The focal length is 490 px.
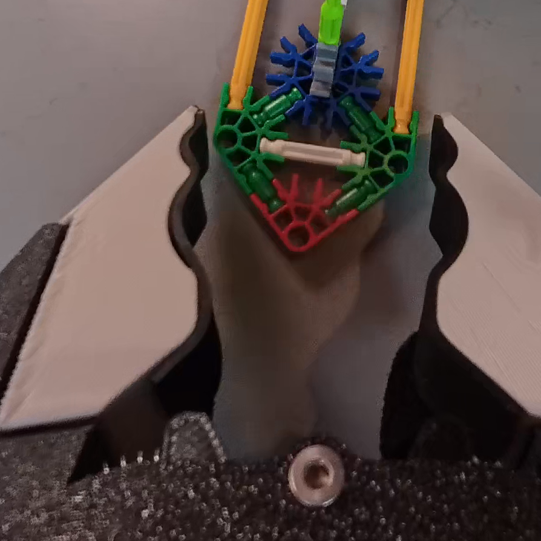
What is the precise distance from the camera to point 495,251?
84 millimetres

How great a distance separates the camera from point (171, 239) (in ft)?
0.302

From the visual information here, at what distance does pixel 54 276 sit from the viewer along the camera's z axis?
8.7 centimetres

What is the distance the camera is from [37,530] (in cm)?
5.8

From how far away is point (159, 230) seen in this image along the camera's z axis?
9.4 cm

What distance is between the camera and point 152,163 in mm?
110

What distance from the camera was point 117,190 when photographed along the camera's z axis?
0.104 m

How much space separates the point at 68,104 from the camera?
0.161 m

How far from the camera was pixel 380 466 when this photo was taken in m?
0.058
